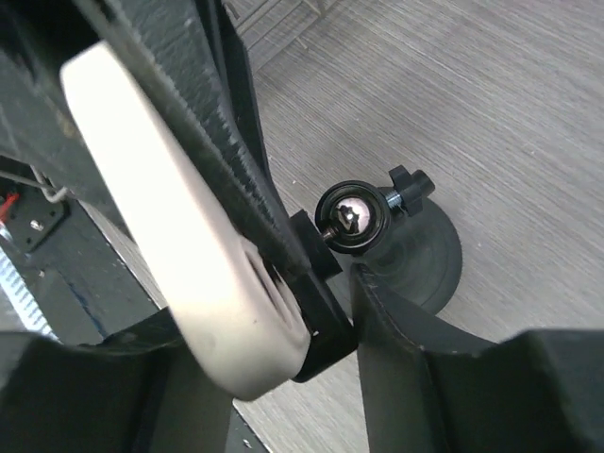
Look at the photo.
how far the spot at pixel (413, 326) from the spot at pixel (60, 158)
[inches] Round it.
3 inches
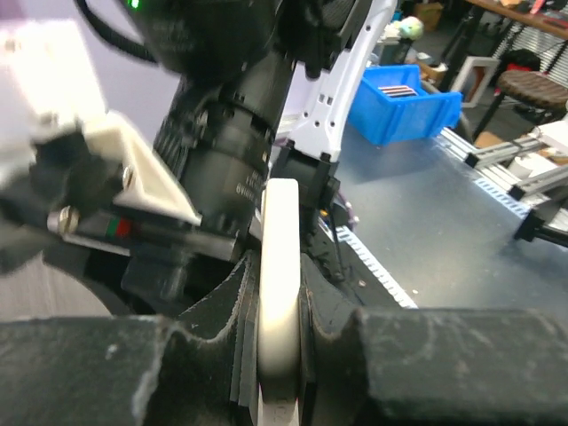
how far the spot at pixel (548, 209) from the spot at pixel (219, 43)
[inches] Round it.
25 inches
